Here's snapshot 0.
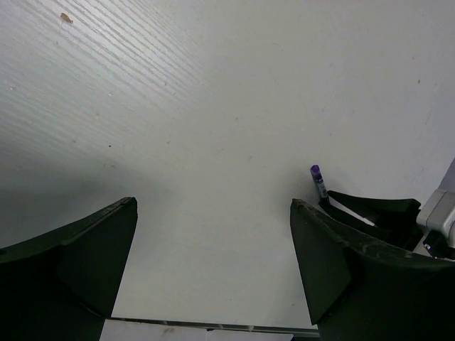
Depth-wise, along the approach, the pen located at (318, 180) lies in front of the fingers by 15.1 cm.
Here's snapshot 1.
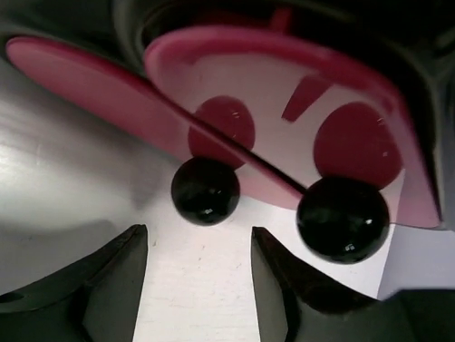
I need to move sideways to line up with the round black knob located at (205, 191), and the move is 0.3 cm right.
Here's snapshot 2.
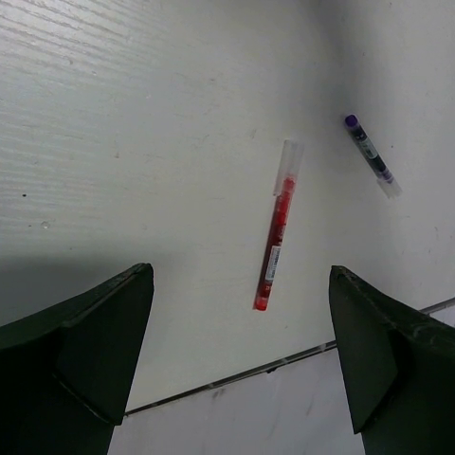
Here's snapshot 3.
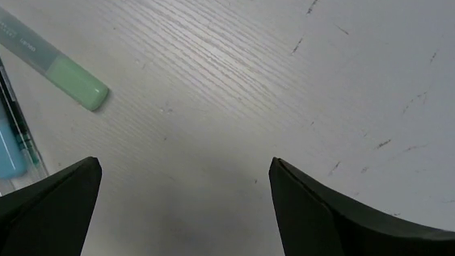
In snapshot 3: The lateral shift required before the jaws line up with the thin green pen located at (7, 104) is 14.7 cm left.
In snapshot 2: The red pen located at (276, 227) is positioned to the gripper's right.
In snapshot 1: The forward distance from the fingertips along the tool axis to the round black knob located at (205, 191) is 1.1 cm.
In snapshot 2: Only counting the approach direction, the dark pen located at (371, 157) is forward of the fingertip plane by 20.6 cm.
